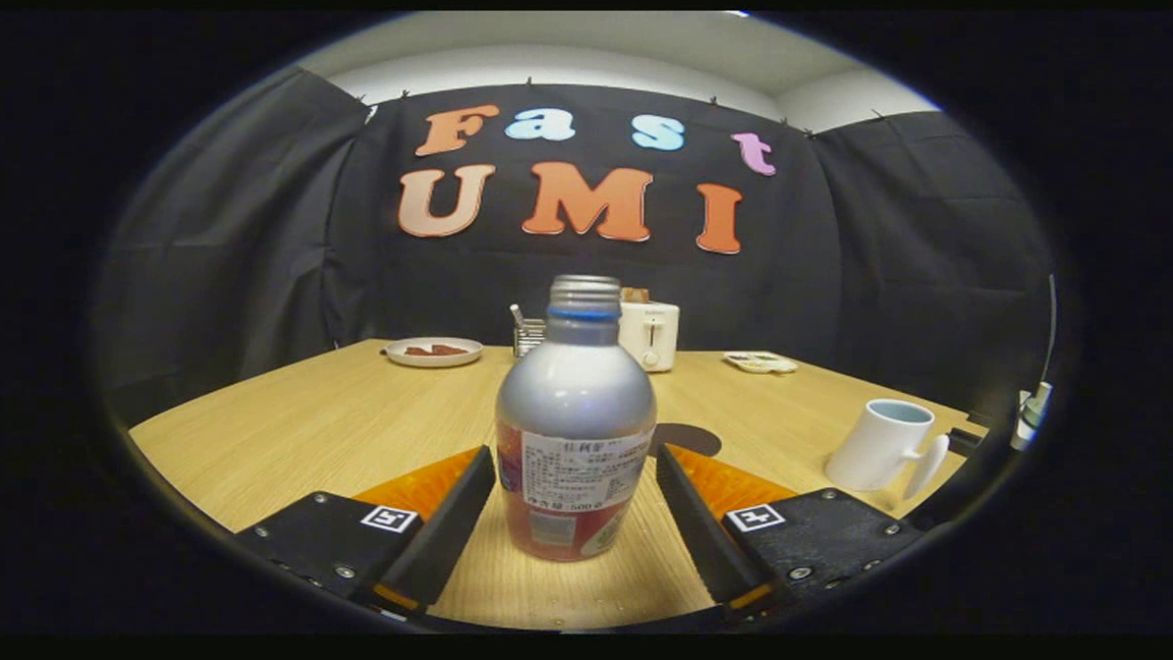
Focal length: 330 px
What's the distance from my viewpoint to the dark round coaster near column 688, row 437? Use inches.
Roughly 13.7 in.
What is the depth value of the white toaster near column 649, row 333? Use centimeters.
Roughly 65.6 cm.
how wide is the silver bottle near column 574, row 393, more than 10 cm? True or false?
False.
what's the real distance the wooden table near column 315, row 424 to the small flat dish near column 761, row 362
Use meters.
About 0.876 m, straight-line.
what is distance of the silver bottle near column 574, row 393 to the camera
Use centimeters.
The silver bottle near column 574, row 393 sits about 11.9 cm away.
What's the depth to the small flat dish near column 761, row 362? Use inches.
Maybe 28.2 in.
